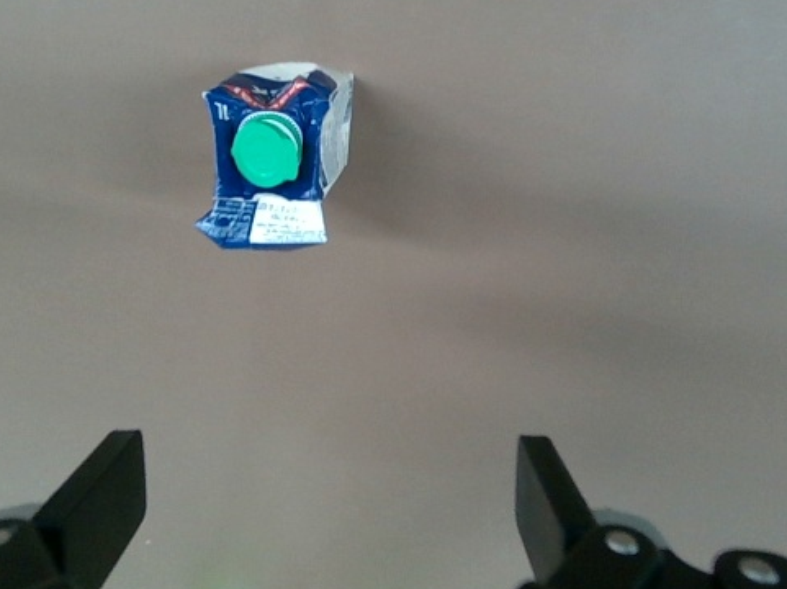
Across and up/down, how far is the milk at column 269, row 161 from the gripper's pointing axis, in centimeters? You'd move 3.9 cm to the left and 7.1 cm up.
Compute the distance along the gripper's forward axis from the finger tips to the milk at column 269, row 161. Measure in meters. Roughly 0.144 m ahead of the tips.
